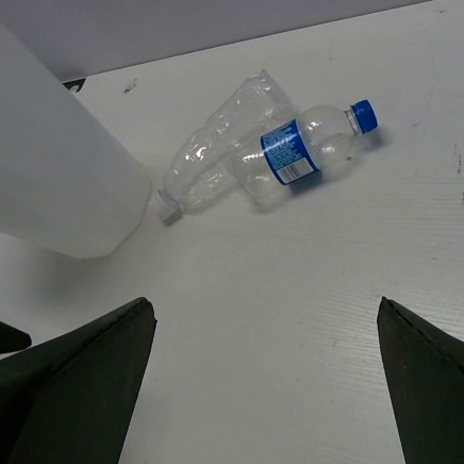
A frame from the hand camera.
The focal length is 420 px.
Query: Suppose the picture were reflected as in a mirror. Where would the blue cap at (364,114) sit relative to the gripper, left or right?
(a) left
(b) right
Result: a
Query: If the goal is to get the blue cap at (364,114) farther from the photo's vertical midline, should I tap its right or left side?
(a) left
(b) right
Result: a
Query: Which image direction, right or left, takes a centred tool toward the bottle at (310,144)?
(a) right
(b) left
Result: a
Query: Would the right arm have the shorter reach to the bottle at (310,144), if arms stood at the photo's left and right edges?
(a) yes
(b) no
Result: a
